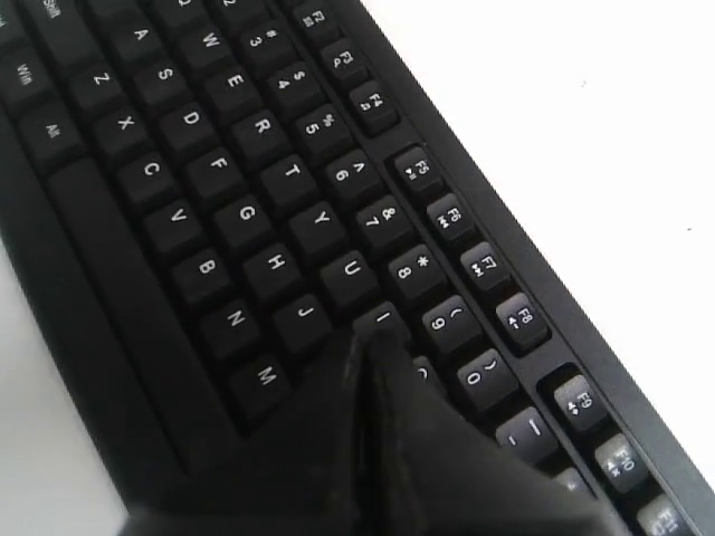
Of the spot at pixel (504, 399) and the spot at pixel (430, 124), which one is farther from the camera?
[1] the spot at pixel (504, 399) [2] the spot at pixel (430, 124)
2
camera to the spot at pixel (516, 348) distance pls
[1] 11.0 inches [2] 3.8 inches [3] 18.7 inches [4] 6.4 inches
4
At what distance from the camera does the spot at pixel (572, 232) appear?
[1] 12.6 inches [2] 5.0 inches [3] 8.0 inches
3
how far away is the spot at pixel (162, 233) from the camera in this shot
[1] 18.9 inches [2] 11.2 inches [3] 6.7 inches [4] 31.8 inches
3
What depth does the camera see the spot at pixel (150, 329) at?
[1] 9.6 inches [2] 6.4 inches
2
